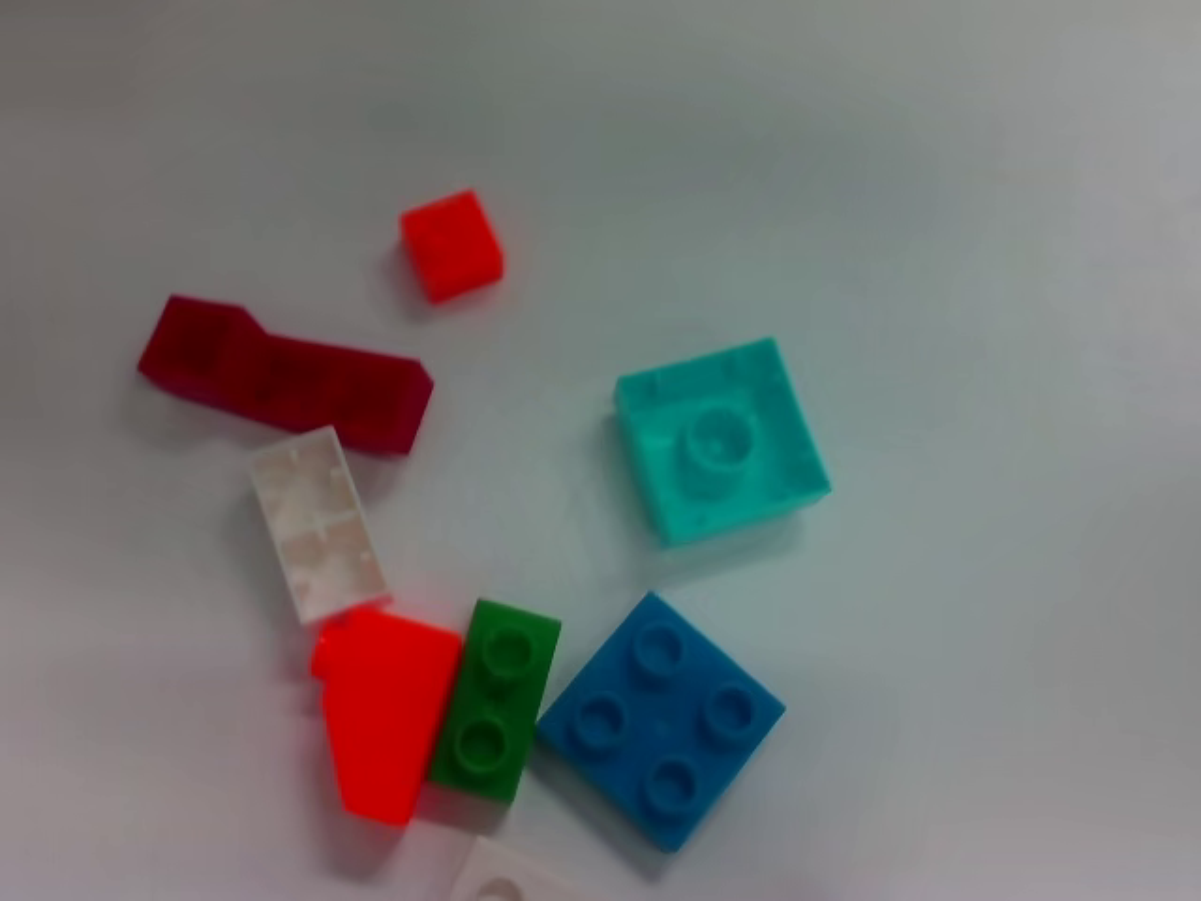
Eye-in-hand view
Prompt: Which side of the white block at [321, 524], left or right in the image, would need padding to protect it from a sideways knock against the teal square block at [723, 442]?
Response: right

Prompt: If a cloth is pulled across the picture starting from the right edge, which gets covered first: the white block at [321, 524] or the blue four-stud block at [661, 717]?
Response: the blue four-stud block

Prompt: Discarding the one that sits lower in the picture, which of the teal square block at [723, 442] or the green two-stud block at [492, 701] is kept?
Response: the teal square block

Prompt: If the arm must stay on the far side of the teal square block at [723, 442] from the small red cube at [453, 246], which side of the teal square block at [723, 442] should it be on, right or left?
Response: right

